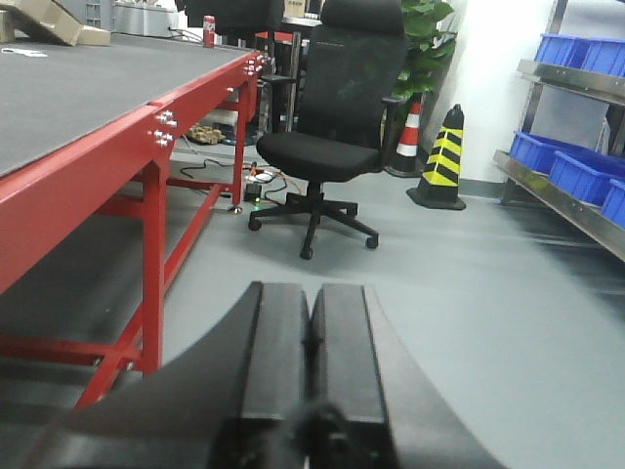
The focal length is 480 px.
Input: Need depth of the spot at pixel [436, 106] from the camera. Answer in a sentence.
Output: From the viewpoint of this photo, the spot at pixel [436, 106] is 3.42 meters away.
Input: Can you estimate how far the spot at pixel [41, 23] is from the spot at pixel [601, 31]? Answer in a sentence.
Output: As the crow flies, the spot at pixel [601, 31] to the spot at pixel [41, 23] is 2.72 meters.
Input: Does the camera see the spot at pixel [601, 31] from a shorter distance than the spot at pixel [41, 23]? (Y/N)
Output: N.
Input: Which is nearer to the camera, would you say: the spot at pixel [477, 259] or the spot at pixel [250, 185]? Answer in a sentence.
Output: Checking the spot at pixel [477, 259] against the spot at pixel [250, 185], the one with less depth is the spot at pixel [477, 259].
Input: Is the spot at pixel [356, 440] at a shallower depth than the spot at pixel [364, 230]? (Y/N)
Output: Y.
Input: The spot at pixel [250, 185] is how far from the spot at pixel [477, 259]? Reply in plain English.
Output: Straight-line distance, the spot at pixel [477, 259] to the spot at pixel [250, 185]: 1.23 meters.
